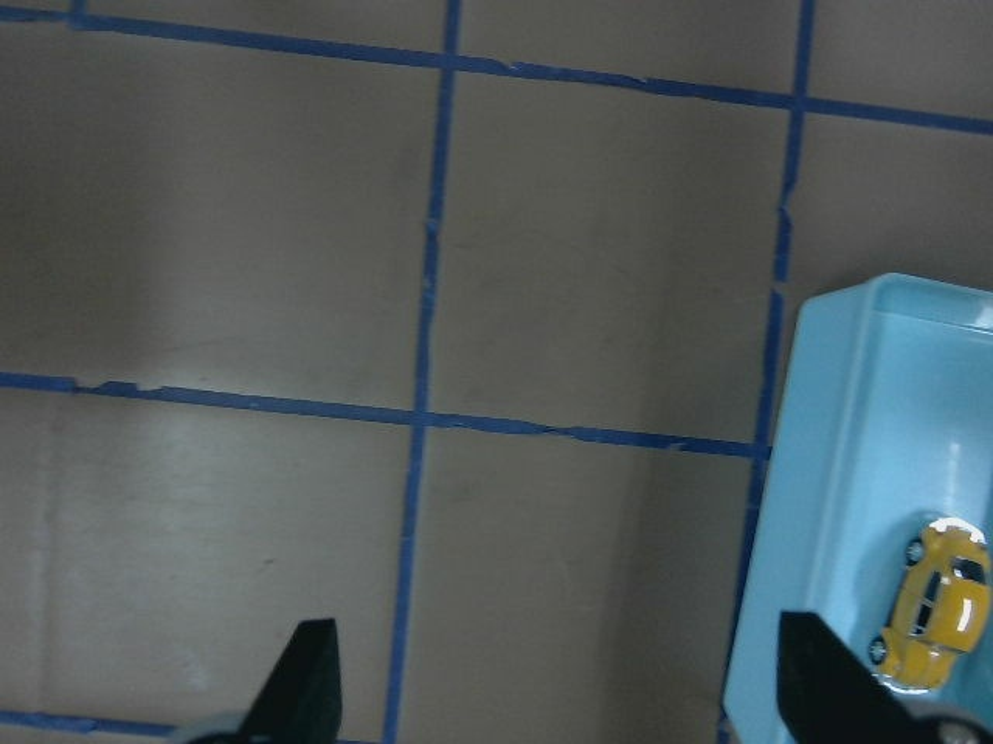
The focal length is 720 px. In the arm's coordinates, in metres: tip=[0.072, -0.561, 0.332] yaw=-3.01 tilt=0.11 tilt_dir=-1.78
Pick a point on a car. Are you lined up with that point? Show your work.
Car: at (939, 613)
Where the gripper would land: (502, 451)
Gap right in the picture ~ 0.284 m
Gap up in the picture ~ -0.110 m
Picture right, in the arm's axes = (cos(yaw), sin(yaw)) = (cos(-3.01), sin(-3.01)) = (-0.991, -0.131)
Picture up, in the arm's axes = (-sin(yaw), cos(yaw)) = (0.131, -0.991)
Move = gap right * picture right + gap up * picture up = 0.284 * (-0.991, -0.131) + (-0.110) * (0.131, -0.991) = (-0.296, 0.072) m
Target = tip + move = (0.072, -0.561) + (-0.296, 0.072) = (-0.224, -0.489) m
Length of the move = sqrt((-0.296)**2 + 0.072**2) = 0.305 m
Lined up (within 0.02 m)? 0.305 >= 0.02, so no
